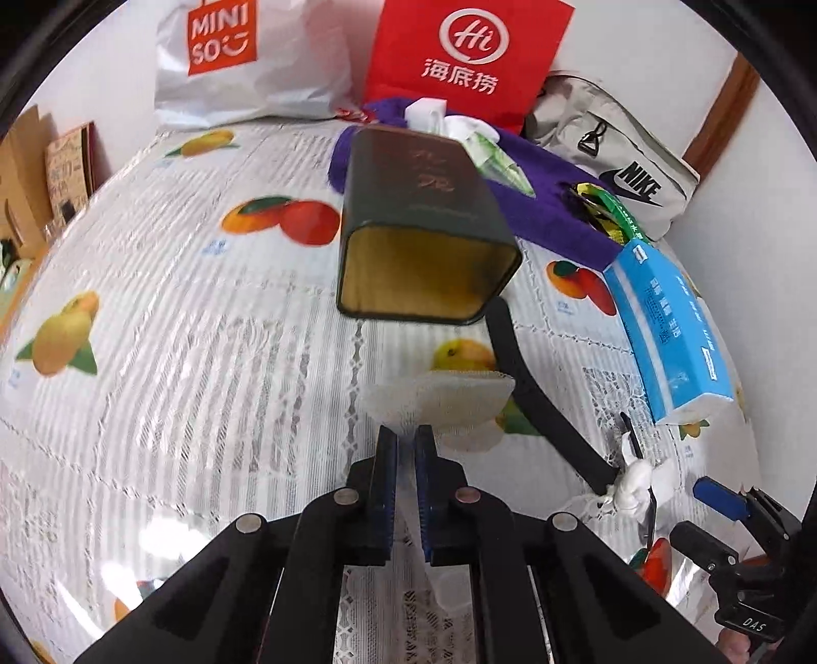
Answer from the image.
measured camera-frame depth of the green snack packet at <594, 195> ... 296 millimeters.
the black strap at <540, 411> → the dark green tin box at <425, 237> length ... 110 millimeters.
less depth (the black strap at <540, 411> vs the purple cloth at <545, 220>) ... The black strap.
